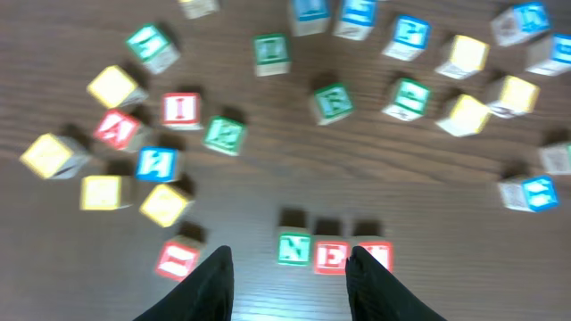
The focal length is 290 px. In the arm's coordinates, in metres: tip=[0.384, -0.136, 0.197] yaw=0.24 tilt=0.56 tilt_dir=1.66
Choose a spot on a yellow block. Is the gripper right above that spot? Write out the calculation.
Yellow block: pixel (48, 152)
Going straight down, the gripper lands at: (267, 212)
Offset right in the image ≈ -0.198 m
Offset up in the image ≈ 0.054 m
Image right, in the arm's axes = (cos(yaw), sin(yaw)) = (cos(0.24), sin(0.24)) = (0.971, 0.238)
Image up, in the arm's axes = (-sin(yaw), cos(yaw)) = (-0.238, 0.971)
Move = offset right * image right + offset up * image up = -0.198 * (0.971, 0.238) + 0.054 * (-0.238, 0.971) = (-0.205, 0.005) m
Target = tip + move = (0.384, -0.136) + (-0.205, 0.005) = (0.179, -0.131) m
Distance to move = sqrt((-0.205)^2 + 0.005^2) = 0.205 m
Lined up (within 0.02 m)? 0.205 >= 0.02, so no
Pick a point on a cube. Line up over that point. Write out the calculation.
Cube: pixel (113, 88)
Going straight down, the gripper lands at: (267, 212)
Offset right in the image ≈ -0.144 m
Offset up in the image ≈ 0.114 m
Image right, in the arm's axes = (cos(yaw), sin(yaw)) = (cos(0.24), sin(0.24)) = (0.971, 0.238)
Image up, in the arm's axes = (-sin(yaw), cos(yaw)) = (-0.238, 0.971)
Move = offset right * image right + offset up * image up = -0.144 * (0.971, 0.238) + 0.114 * (-0.238, 0.971) = (-0.167, 0.076) m
Target = tip + move = (0.384, -0.136) + (-0.167, 0.076) = (0.217, -0.060) m
Distance to move = sqrt((-0.167)^2 + 0.076^2) = 0.183 m
Already lined up (within 0.02 m)? 0.183 >= 0.02, so no
